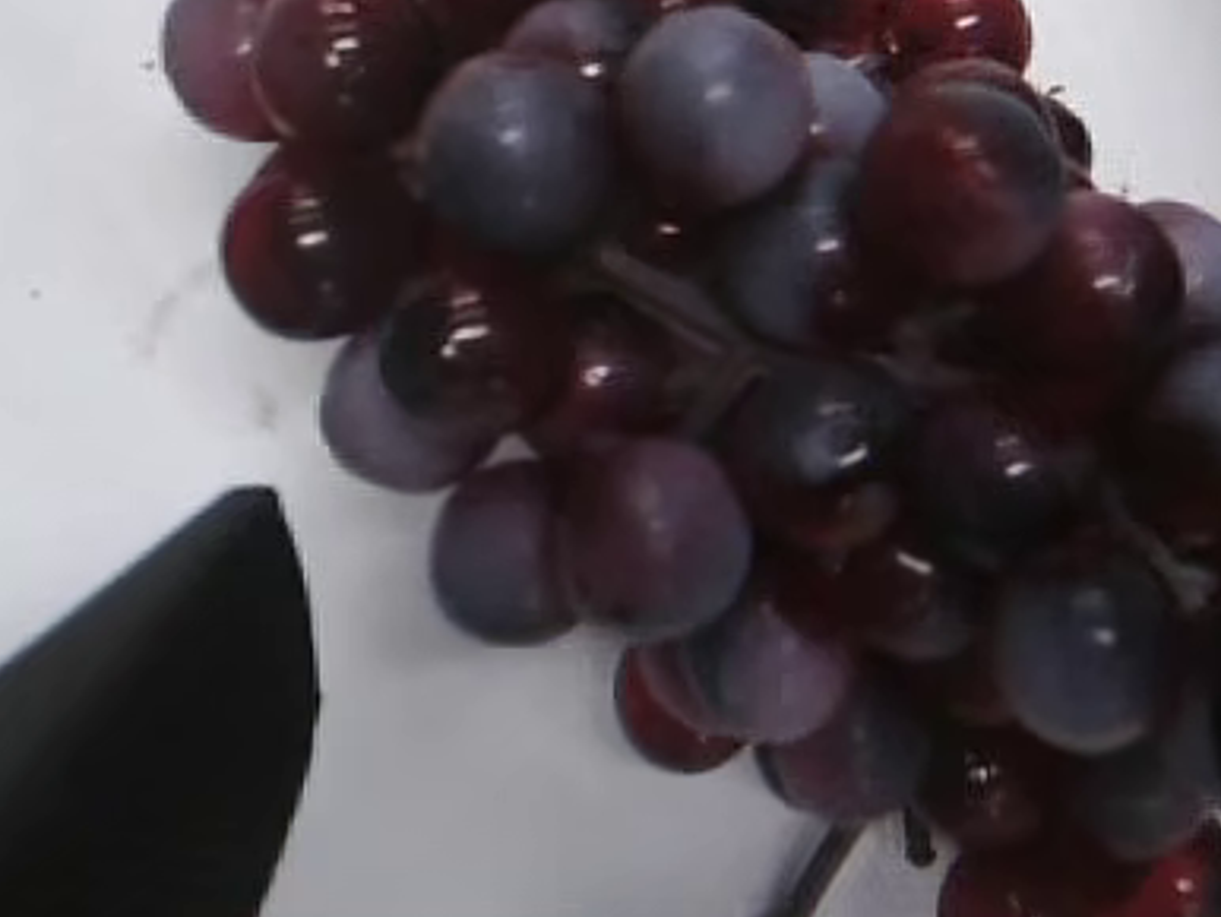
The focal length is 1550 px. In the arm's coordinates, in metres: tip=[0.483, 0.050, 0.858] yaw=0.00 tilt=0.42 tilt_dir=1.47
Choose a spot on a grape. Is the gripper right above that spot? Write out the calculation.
Grape: at (757, 346)
Going straight down, the gripper lands at: (760, 557)
Gap right in the picture ≈ 0.000 m
Gap up in the picture ≈ 0.019 m
Picture right, in the arm's axes = (cos(yaw), sin(yaw)) = (cos(0.00), sin(0.00)) = (1.000, 0.000)
Picture up, in the arm's axes = (-sin(yaw), cos(yaw)) = (0.000, 1.000)
Move = gap right × picture right + gap up × picture up = 0.000 × (1.000, 0.000) + 0.019 × (0.000, 1.000) = (0.000, 0.019) m
New position = tip + move = (0.483, 0.050) + (0.000, 0.019) = (0.483, 0.069) m
Distance to move = √(0.000² + 0.019²) = 0.019 m
Lined up (within 0.02 m)? 0.019 < 0.02, so yes
